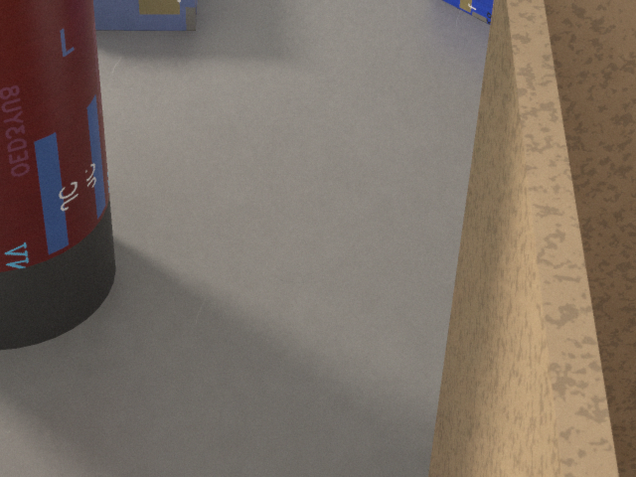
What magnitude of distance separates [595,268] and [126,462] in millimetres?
193

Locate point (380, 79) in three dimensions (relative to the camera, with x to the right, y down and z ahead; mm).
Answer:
(31, -78, 665)

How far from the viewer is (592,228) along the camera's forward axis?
1.186 feet

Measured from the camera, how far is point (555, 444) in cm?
20.7

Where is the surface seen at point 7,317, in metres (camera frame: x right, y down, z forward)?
(-0.117, 0.030, 0.507)

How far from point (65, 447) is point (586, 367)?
303 mm

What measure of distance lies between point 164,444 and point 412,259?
0.460 feet

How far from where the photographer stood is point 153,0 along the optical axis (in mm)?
680

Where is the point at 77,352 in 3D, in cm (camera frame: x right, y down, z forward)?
(-9.2, 4.4, 51.8)

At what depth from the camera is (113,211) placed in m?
0.58

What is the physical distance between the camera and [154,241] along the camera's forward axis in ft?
1.86

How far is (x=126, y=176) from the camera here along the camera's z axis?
23.66 inches

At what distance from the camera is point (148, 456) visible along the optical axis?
18.92 inches

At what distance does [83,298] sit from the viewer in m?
0.52

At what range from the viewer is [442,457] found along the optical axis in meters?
0.40
